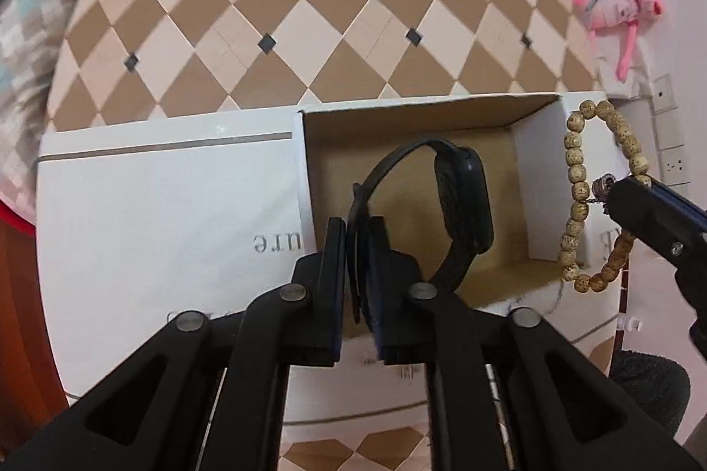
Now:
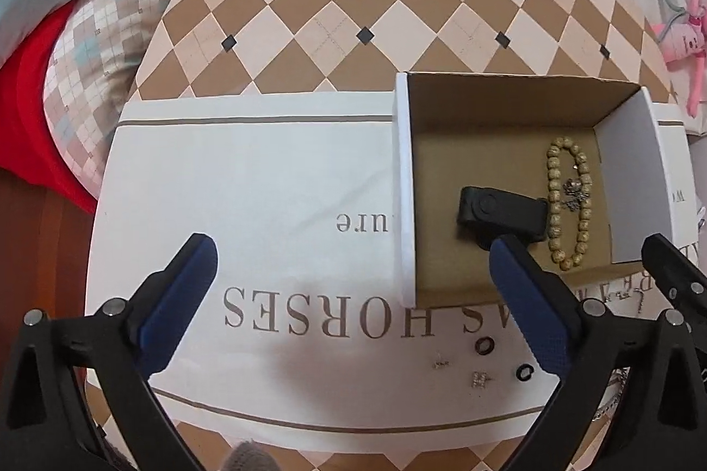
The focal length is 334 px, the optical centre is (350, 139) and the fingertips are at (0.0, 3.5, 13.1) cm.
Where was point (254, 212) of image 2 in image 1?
[174, 239]
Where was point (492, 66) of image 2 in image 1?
[401, 67]
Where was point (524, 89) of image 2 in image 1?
[427, 111]
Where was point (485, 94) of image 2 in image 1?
[387, 118]
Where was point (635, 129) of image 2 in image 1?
[548, 137]
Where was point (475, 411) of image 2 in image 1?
[408, 397]
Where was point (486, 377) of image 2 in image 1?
[412, 368]
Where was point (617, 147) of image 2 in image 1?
[531, 150]
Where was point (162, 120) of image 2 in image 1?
[78, 153]
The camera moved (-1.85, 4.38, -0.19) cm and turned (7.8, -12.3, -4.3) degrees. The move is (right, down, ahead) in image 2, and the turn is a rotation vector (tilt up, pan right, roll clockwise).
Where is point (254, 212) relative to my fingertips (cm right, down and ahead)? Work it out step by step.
Match in image 1: (174, 239)
Lens distortion: too large to triangulate
Depth by eye: about 22.5 cm
Right of the camera: about -6.8 cm
Down from the camera: about 5.2 cm
Offset = (right, down, depth) - fingertips = (-6.8, 5.2, 22.5) - (0.0, 3.5, 13.1) = (-6.8, 1.7, 9.4) cm
If I closed now, would that point be between the fingertips? no
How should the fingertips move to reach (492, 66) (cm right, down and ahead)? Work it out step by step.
Match in image 1: (401, 67)
Lens distortion: too large to triangulate
Depth by eye: about 25.5 cm
Right of the camera: about 11.8 cm
Down from the camera: about -6.1 cm
Offset = (right, down, depth) - fingertips = (11.8, -6.1, 25.5) - (0.0, 3.5, 13.1) = (11.8, -9.6, 12.4) cm
If I closed now, would that point be between the fingertips? no
